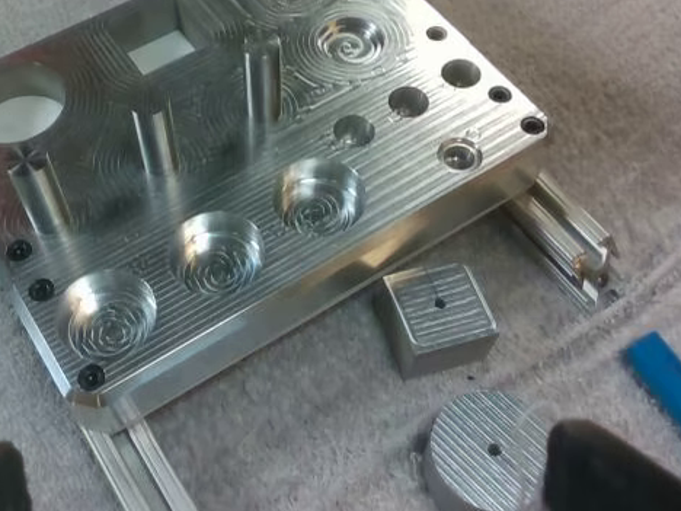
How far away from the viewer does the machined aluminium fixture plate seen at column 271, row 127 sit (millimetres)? around 406 mm
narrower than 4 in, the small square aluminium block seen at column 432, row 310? yes
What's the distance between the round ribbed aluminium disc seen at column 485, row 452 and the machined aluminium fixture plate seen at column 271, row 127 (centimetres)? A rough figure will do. around 17 cm
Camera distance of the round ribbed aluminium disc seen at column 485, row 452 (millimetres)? around 352 mm
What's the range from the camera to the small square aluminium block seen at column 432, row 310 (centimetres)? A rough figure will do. around 38 cm
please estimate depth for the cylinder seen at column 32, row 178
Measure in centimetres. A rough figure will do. around 35 cm
